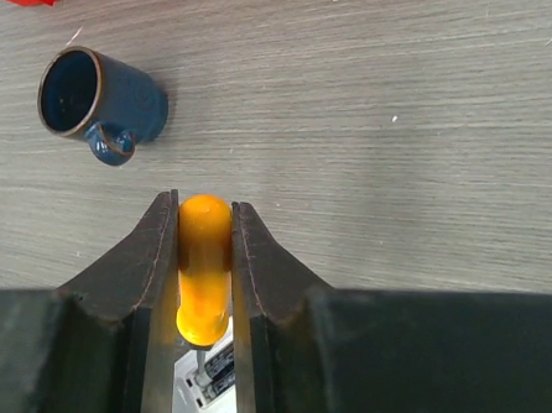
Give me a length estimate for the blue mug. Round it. About 9 cm.
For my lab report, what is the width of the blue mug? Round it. Close to 6 cm.
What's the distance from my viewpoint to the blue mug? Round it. Roughly 31 cm.
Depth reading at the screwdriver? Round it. The camera is 13 cm from the screwdriver.
